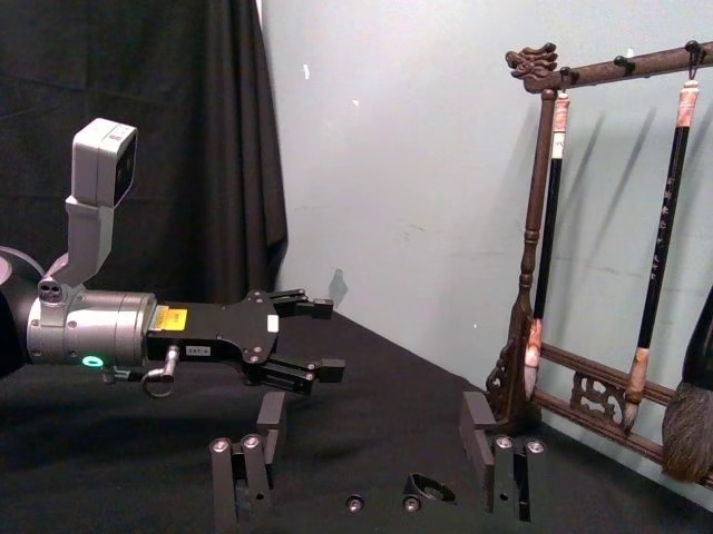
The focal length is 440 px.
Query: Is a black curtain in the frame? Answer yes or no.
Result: yes
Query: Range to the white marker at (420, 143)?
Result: This image doesn't seem to have a white marker in it.
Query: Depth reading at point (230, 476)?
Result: 126 mm
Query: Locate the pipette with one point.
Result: There isn't a pipette in this view.
